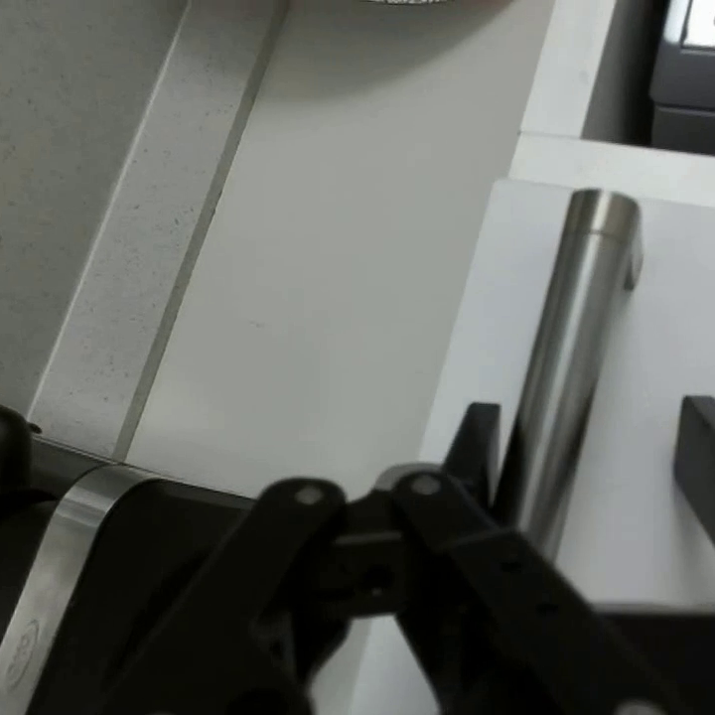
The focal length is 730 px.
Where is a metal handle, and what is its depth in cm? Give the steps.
Location: (569, 349)
Edge pixels: (528, 361), (598, 379)
Apparent span = √((598 - 528)² + (379 - 361)²) = 72 px
Real span ≈ 1.7 cm
Depth = focal length × real span / apparent span = 730 × 1.7 / 72 = 17.2 cm
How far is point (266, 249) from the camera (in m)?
0.736
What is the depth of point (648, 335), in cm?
19.3
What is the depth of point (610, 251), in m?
0.177
